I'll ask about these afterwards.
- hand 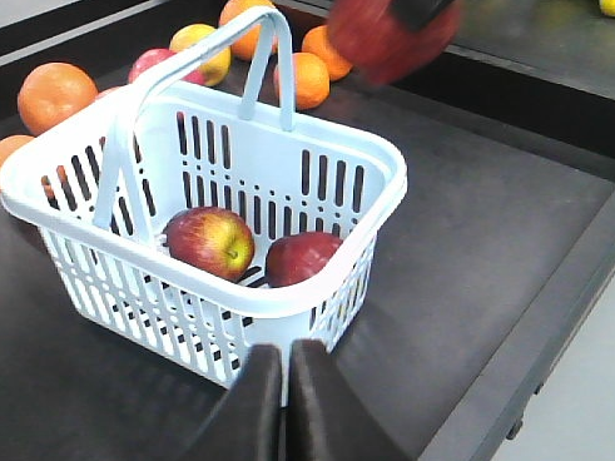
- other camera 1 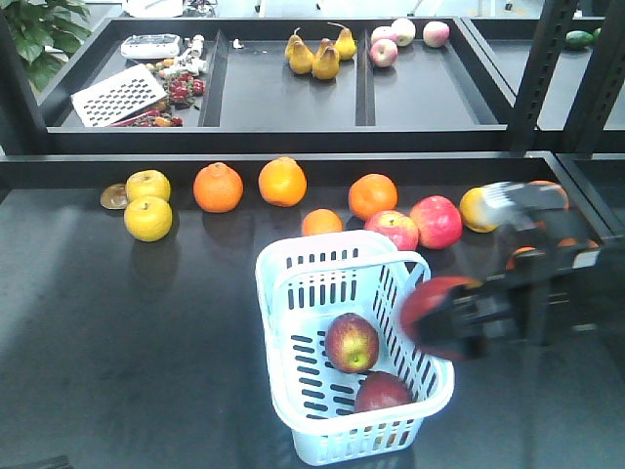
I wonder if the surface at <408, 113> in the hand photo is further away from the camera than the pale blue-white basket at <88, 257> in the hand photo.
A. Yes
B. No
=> A
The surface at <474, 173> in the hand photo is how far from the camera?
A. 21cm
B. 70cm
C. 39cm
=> B
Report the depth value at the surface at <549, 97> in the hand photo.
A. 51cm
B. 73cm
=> B
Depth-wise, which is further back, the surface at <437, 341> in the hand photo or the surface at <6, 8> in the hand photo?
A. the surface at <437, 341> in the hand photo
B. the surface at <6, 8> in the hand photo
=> B
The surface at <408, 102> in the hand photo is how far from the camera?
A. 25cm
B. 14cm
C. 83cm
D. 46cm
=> C
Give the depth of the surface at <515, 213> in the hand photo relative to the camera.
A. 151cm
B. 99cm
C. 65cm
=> C
